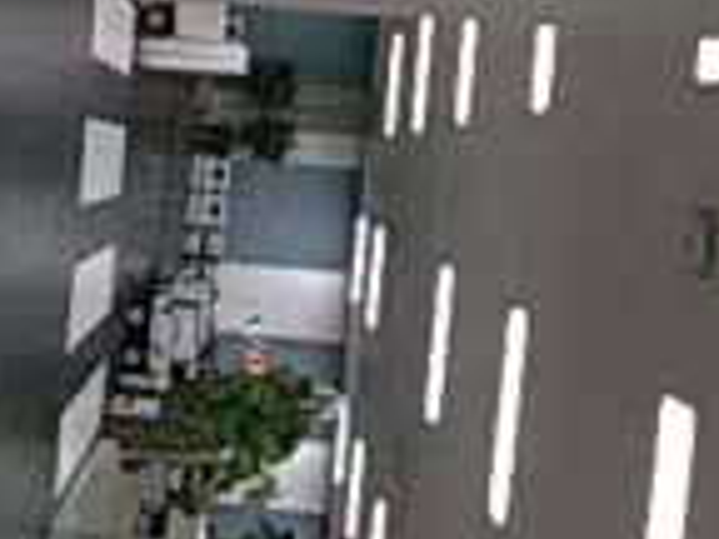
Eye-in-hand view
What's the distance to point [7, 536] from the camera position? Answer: Around 5234mm.
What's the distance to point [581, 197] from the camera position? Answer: Around 5631mm.
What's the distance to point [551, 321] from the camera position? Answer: Around 5971mm.
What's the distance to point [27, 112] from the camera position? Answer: Around 4854mm.
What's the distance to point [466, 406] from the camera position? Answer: Around 7703mm.
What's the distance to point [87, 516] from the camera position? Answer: Around 7312mm.
